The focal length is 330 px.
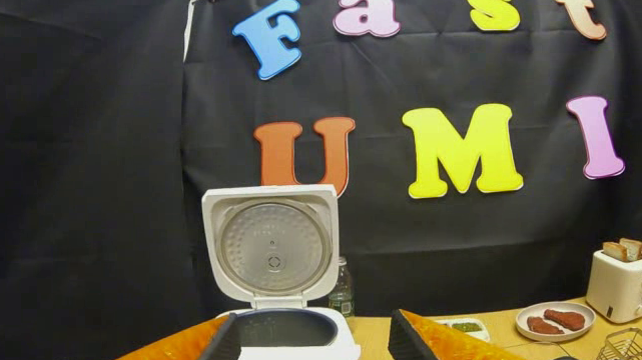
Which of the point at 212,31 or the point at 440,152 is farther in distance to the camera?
the point at 212,31

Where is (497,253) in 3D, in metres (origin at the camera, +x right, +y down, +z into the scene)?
(0.516, 0.247, 0.813)

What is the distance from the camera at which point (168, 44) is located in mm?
992

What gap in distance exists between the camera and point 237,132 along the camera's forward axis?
1044 mm

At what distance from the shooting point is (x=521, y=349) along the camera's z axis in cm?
47.5

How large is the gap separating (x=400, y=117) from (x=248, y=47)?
630mm

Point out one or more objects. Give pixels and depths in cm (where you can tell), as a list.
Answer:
- small bottle [342, 288]
- inner pot [284, 329]: 49.3 cm
- plate [554, 321]: 54.4 cm
- white toaster [617, 283]
- wire chopstick holder [623, 355]
- small dish [468, 329]

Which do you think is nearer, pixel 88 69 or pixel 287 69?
pixel 88 69

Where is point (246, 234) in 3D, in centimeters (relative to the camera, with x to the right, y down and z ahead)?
(-12.9, 10.8, 53.8)

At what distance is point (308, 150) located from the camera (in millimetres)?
1004

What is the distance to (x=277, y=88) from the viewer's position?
105.0cm

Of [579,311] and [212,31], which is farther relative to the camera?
[212,31]

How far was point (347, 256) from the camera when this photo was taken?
3.024 ft

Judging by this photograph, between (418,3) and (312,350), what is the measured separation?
1187 millimetres

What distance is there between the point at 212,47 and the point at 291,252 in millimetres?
981

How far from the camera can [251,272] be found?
549mm

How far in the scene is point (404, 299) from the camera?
868 mm

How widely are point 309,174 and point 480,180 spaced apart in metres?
0.521
